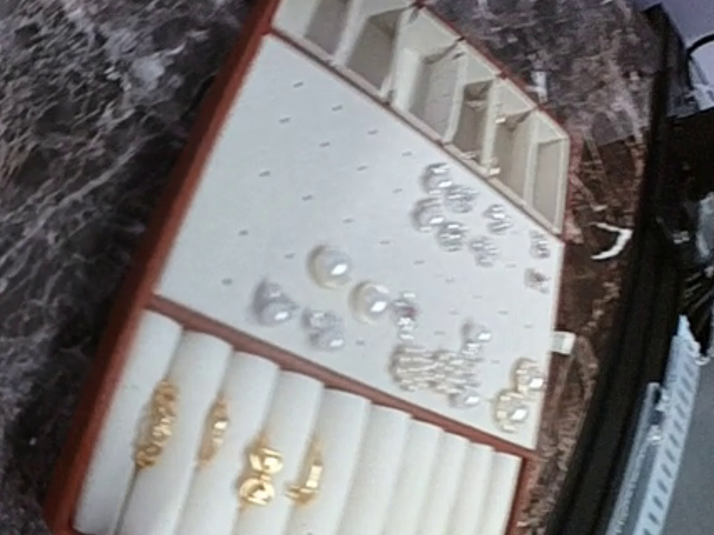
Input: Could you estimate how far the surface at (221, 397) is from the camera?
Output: 5.4 inches
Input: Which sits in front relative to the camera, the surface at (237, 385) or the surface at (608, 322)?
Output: the surface at (237, 385)
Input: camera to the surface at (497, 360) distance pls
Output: 7.7 inches
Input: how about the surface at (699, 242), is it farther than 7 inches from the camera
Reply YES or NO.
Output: YES
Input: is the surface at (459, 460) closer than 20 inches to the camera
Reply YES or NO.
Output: YES
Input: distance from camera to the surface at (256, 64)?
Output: 6.2 inches
